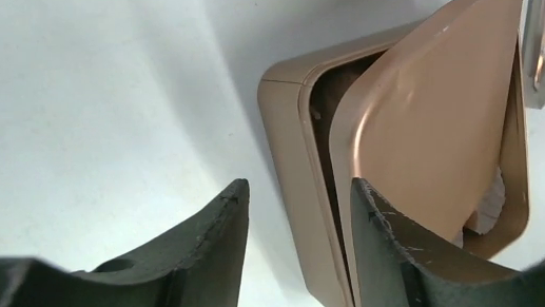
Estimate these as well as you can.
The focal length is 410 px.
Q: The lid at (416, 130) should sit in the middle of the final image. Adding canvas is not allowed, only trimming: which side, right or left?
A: left
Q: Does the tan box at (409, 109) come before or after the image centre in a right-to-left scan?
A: before
